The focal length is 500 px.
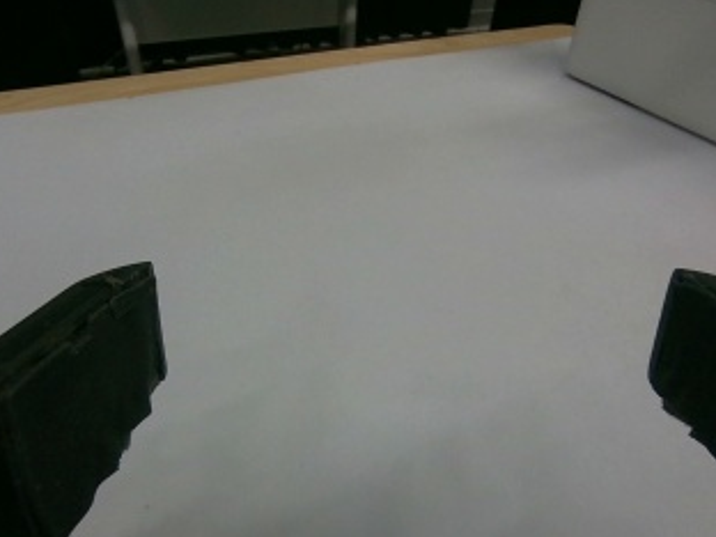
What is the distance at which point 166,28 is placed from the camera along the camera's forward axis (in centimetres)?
154.5

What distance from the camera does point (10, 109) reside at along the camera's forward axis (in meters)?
0.38

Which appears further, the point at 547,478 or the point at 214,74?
the point at 214,74

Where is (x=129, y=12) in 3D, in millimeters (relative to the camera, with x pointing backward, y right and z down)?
(-1464, -675, -757)

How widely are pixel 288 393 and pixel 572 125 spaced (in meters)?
0.32

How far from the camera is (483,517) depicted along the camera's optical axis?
0.517ft

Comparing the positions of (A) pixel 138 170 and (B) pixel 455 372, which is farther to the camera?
(A) pixel 138 170

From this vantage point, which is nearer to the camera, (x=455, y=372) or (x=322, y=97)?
(x=455, y=372)

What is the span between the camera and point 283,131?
348 millimetres

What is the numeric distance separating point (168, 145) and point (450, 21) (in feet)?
8.52

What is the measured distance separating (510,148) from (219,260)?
0.22 metres

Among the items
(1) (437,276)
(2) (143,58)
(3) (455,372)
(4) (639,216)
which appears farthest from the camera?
(2) (143,58)

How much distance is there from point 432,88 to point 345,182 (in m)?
0.18

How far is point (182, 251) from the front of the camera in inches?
9.67

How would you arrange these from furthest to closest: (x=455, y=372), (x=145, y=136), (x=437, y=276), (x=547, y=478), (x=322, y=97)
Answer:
(x=322, y=97) → (x=145, y=136) → (x=437, y=276) → (x=455, y=372) → (x=547, y=478)

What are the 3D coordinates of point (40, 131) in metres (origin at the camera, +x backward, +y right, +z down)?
(-0.327, -0.209, -0.090)

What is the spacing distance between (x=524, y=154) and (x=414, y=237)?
0.13m

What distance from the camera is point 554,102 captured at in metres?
0.42

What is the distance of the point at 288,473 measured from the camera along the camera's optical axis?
0.540 ft

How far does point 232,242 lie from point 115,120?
166mm

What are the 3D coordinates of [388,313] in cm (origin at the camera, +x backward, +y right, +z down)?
(-22.2, 1.4, 2.0)

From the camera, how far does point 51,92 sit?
0.41 metres

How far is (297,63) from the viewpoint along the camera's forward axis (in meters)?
0.50
